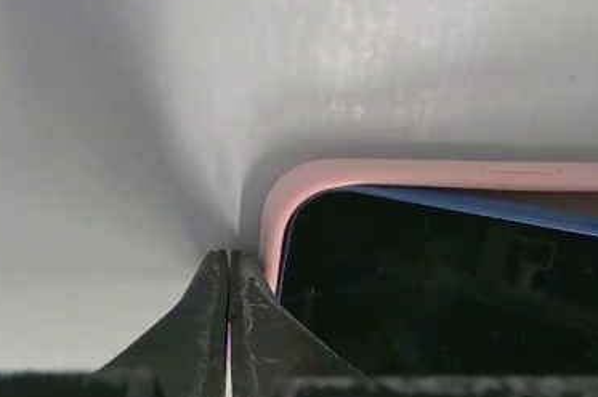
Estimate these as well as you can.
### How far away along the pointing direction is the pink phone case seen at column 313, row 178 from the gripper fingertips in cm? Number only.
0.8

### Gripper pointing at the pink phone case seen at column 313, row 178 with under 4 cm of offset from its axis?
yes

